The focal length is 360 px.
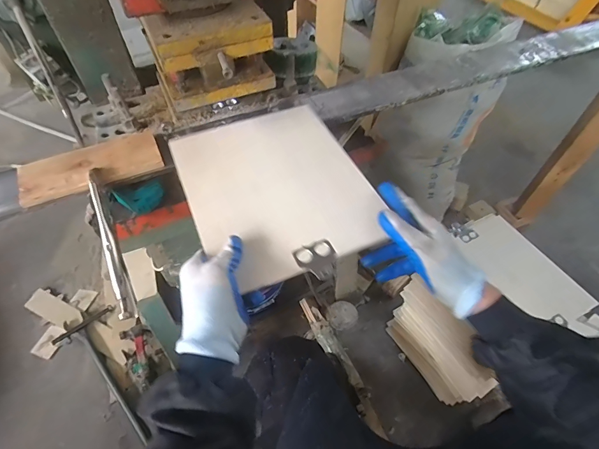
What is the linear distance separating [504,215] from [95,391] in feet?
5.93

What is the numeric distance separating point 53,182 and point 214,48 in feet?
1.01

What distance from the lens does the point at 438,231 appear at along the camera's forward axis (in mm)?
421

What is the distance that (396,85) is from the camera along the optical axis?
0.72 meters

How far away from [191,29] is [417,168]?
3.704 ft

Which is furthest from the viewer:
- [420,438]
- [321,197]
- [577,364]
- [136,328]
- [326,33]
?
[326,33]

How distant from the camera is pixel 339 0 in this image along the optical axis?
1551 millimetres

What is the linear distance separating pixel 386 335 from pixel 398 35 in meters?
1.12

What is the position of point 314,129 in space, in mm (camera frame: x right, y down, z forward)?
(25, -159, 600)

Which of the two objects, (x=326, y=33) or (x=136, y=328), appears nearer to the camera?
(x=136, y=328)

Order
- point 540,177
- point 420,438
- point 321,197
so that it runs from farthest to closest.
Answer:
point 540,177 > point 420,438 > point 321,197

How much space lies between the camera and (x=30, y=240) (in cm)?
151.1

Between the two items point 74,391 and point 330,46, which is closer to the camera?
point 74,391

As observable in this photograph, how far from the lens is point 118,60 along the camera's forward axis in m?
0.74

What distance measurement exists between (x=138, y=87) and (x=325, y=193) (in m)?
0.54

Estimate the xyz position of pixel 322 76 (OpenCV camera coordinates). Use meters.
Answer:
(0.114, -0.744, 1.794)

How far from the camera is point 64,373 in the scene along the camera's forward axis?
4.142 feet

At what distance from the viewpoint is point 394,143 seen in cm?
139.8

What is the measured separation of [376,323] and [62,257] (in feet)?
4.30

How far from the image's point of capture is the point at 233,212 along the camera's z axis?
19.63 inches

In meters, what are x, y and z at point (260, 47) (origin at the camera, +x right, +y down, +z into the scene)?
(-0.057, -0.259, 0.523)

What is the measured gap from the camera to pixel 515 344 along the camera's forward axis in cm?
36.1

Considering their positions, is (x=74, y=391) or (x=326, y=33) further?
(x=326, y=33)
